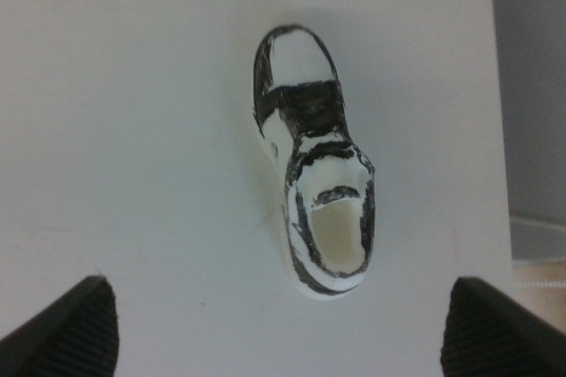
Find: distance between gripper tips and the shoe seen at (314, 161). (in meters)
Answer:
0.166 m.
